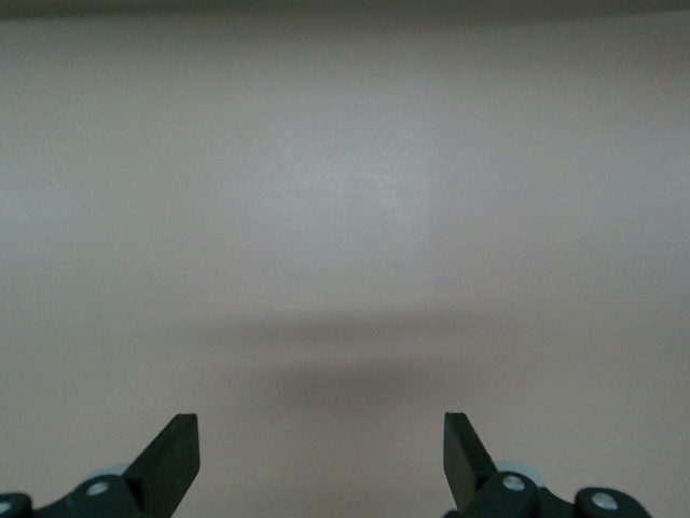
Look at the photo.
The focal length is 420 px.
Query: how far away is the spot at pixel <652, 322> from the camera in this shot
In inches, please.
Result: 21.0 in
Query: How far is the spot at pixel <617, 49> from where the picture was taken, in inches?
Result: 20.3 in
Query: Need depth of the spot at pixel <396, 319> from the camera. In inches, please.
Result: 21.1 in
